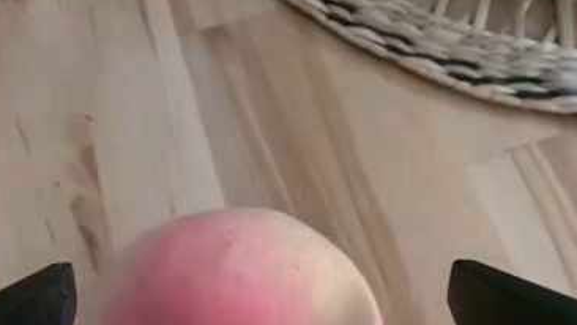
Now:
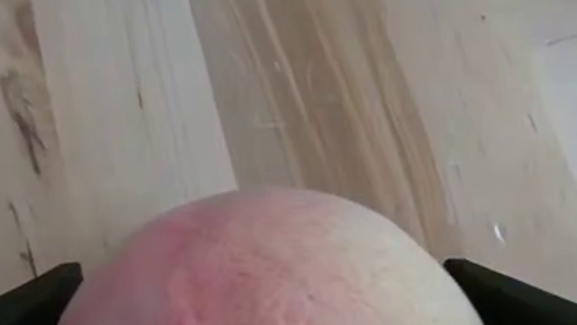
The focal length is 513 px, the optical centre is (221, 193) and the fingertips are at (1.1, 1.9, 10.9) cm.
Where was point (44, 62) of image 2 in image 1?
[103, 189]
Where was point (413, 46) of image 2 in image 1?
[378, 164]
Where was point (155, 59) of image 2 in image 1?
[183, 184]
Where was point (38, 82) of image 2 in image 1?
[98, 205]
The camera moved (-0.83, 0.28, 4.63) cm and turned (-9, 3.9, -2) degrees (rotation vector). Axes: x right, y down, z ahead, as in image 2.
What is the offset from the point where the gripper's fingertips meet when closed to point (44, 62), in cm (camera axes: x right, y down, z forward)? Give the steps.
Same point in image 1: (103, 189)
Lens distortion: small
With the camera's turn undone = (103, 189) rotated by (9, -3.9, 2) degrees = (65, 102)
Disparity in y = 102 - 62 = 40 px
Pixels from centre = 102 - 193 = -91 px
Depth = (focal length * move down - pixels from centre * move ahead) / disparity = (513 * 0.28 - (-91) * 4.63) / 40 = (143.64 - (-421.33)) / 40 = 564.97 / 40 = 14.1 cm
Right of the camera = (x - centre x) * depth / focal length = (44 - 221) * 14.1 / 513 = -4.9 cm
Down from the camera = (y - centre y) * depth / focal length = (62 - 193) * 14.1 / 513 = -3.6 cm
From the fingertips = (right, down, depth) - fingertips = (-4.9, -3.6, 14.1) - (1.1, 1.9, 10.9) = (-6.0, -5.5, 3.2) cm
If I closed now, would that point be between the fingertips? no
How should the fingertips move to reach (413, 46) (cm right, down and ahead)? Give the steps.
Same point in image 1: (378, 164)
Lens distortion: small
With the camera's turn undone = (378, 164) rotated by (9, -3.9, 2) degrees = (346, 88)
Disparity in x = 346 - 413 = -67 px
Pixels from centre = 346 - 221 = 125 px
Depth = (focal length * move right - pixels from centre * move ahead) / disparity = (513 * (-0.83) - 125 * 4.63) / (-67) = (-425.79 - 578.75) / (-67) = -1004.54 / (-67) = 15.0 cm
Right of the camera = (x - centre x) * depth / focal length = (413 - 221) * 15.0 / 513 = 5.6 cm
Down from the camera = (y - centre y) * depth / focal length = (46 - 193) * 15.0 / 513 = -4.3 cm
From the fingertips = (right, down, depth) - fingertips = (5.6, -4.3, 15.0) - (1.1, 1.9, 10.9) = (4.5, -6.2, 4.1) cm
If I closed now, would that point be between the fingertips? no
